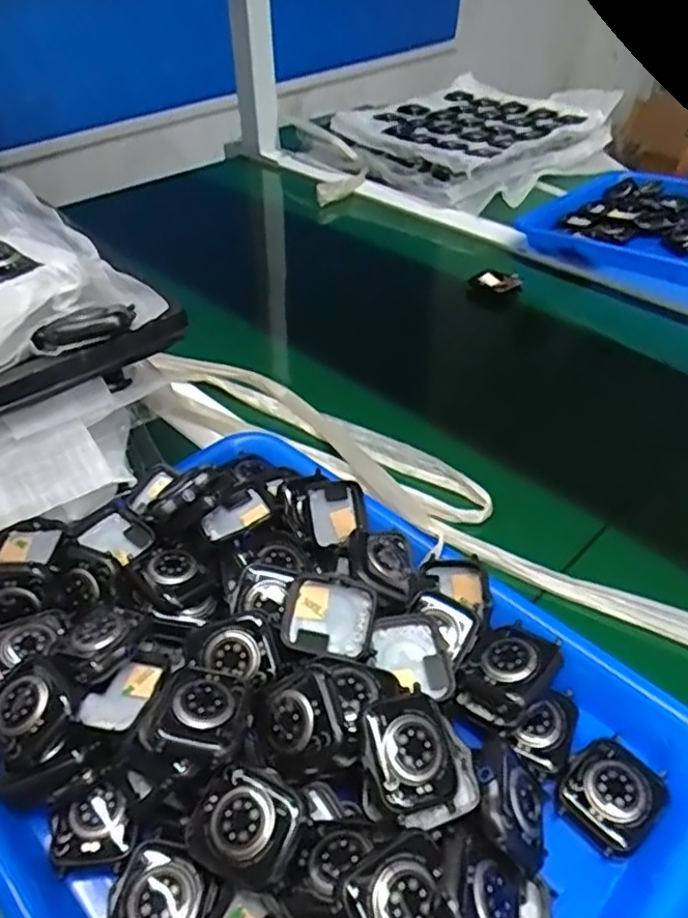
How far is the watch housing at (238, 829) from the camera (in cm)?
25.7
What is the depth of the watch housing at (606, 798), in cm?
29.0
